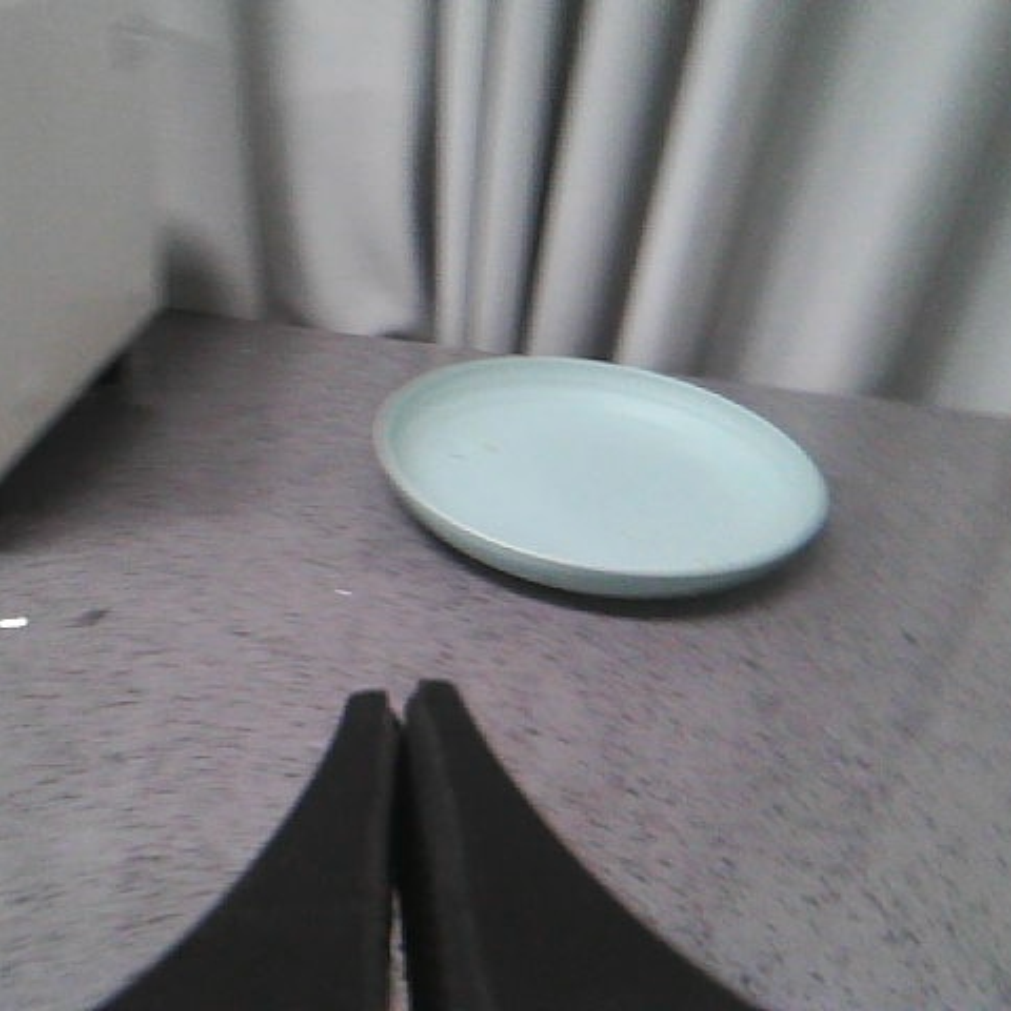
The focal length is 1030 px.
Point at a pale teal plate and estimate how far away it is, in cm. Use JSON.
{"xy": [582, 474], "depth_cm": 50.4}
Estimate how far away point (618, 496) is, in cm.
48.9
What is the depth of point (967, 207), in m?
0.593
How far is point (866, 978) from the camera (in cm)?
28.5
